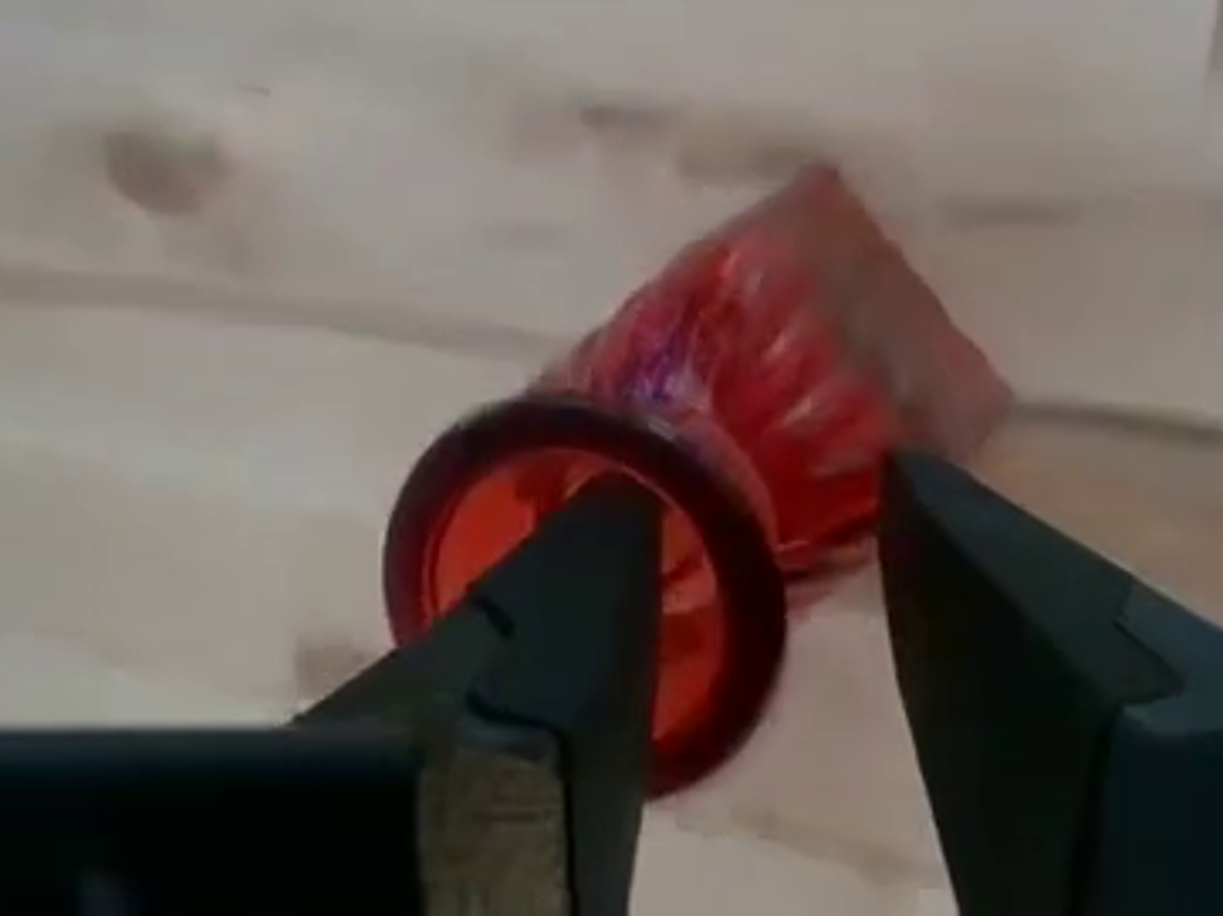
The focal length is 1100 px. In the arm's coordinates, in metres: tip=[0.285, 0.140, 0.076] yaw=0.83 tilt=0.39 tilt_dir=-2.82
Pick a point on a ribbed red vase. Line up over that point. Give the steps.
Ribbed red vase: pixel (778, 363)
Going straight down, the gripper lands at: (774, 495)
Offset right in the image: about -0.004 m
Offset up in the image: about 0.010 m
Image right, in the arm's axes = (cos(yaw), sin(yaw)) = (cos(0.83), sin(0.83)) = (0.675, 0.738)
Image up, in the arm's axes = (-sin(yaw), cos(yaw)) = (-0.738, 0.675)
Move = offset right * image right + offset up * image up = -0.004 * (0.675, 0.738) + 0.010 * (-0.738, 0.675) = (-0.010, 0.004) m
New position = tip + move = (0.285, 0.140) + (-0.010, 0.004) = (0.275, 0.144) m
Distance to move = sqrt((-0.010)^2 + 0.004^2) = 0.011 m
Lined up already (within 0.02 m)? 0.011 < 0.02, so yes
